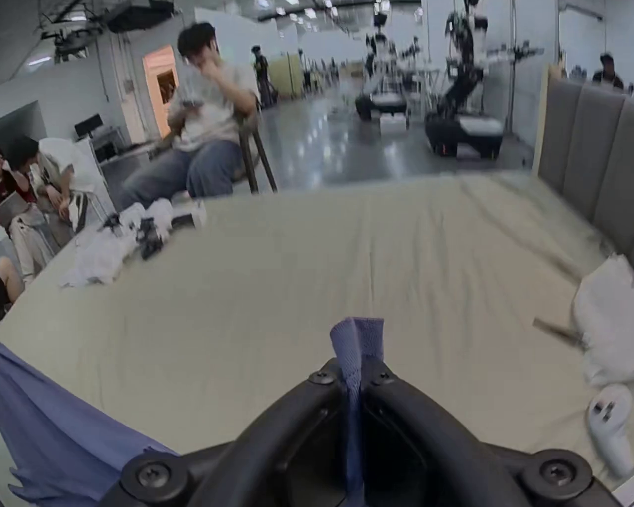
the surface at x=355, y=465 z-depth	86 millimeters.
measured depth of the surface at x=245, y=367	428 millimeters.
camera range to the surface at x=196, y=323	521 millimeters.
the surface at x=558, y=166 camera distance	601 millimeters.
the surface at x=245, y=367 distance from the surface at x=406, y=149	2580 millimeters.
the surface at x=201, y=384 depth	410 millimeters.
camera range to the surface at x=406, y=149	2503 millimeters.
estimated depth of the surface at x=329, y=60	5612 millimeters.
